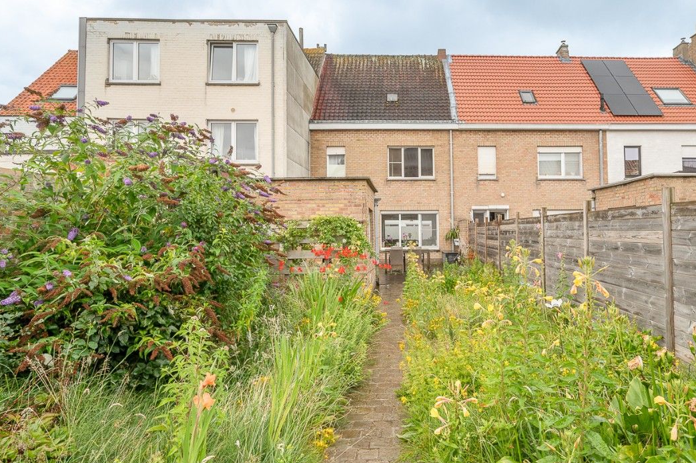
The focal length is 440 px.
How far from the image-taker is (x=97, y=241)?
137 inches

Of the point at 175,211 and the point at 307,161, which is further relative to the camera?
the point at 307,161

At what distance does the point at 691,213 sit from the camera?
343 cm

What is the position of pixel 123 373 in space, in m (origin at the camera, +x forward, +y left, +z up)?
(3.32, 1.58, -1.01)

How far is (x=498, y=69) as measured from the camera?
1912 centimetres

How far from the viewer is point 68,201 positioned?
394 centimetres

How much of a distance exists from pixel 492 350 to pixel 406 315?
4205mm

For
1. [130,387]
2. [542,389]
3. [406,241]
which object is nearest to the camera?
[542,389]

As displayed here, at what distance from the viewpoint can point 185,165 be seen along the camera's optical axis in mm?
4686

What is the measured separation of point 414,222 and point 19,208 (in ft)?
46.4

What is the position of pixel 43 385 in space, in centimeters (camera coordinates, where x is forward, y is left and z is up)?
(295, 189, -96)

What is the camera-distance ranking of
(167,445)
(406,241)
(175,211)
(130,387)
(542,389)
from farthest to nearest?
(406,241)
(175,211)
(130,387)
(167,445)
(542,389)

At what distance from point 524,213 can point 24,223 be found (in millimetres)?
15764

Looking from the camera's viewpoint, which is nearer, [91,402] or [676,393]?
[676,393]

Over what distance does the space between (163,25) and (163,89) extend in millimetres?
2032

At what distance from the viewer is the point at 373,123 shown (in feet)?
55.6

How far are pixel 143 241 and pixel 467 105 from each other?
15.9m

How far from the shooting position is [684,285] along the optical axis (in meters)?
3.53

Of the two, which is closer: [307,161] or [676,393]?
[676,393]

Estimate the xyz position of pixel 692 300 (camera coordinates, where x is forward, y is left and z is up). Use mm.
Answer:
(3427, -2801, -557)

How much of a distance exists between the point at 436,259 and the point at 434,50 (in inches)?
410

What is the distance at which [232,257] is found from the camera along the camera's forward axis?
4347 millimetres

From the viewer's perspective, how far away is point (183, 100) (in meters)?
14.9
